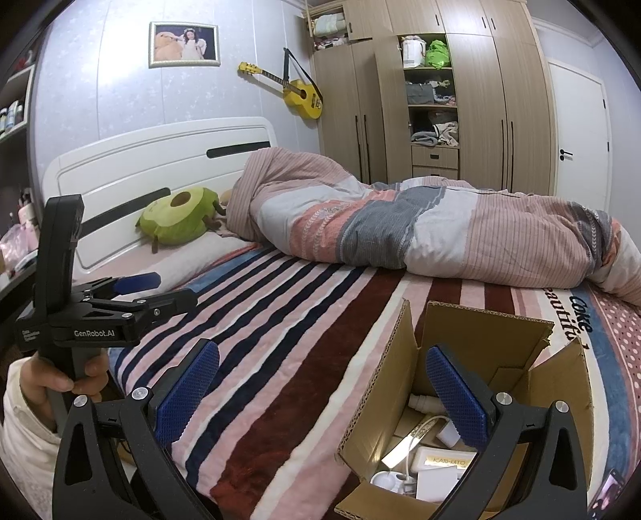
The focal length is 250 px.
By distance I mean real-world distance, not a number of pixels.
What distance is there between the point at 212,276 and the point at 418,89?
2.069 m

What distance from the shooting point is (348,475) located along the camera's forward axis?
0.700ft

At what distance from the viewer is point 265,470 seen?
0.751 ft

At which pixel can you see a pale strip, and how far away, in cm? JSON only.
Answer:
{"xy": [409, 440], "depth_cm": 23.4}

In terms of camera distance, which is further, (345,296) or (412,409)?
(345,296)

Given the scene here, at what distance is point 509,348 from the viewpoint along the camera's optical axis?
17.8cm

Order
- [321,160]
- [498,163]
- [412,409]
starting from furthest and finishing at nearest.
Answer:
[498,163] → [321,160] → [412,409]

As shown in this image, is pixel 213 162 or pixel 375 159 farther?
pixel 375 159

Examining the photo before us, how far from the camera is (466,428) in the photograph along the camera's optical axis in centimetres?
6.6

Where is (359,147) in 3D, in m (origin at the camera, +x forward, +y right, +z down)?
(2.008, 0.361, -1.140)

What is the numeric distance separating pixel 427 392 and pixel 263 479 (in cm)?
24.1

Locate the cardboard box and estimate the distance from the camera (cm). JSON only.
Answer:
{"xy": [385, 400], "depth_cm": 17.6}

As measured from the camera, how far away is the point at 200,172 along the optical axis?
44.03 inches

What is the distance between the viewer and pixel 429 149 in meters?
1.726

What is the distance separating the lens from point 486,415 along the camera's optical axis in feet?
0.189

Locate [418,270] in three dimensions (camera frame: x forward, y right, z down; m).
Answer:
(0.570, 0.240, -0.005)

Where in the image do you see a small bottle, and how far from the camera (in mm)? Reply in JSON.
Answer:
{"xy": [425, 402], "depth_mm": 271}

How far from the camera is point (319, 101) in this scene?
189.1 cm

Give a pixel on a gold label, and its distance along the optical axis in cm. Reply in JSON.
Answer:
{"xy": [441, 464], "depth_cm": 18.8}

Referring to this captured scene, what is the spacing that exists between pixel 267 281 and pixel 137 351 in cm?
39.4

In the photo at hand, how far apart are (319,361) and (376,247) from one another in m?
0.327
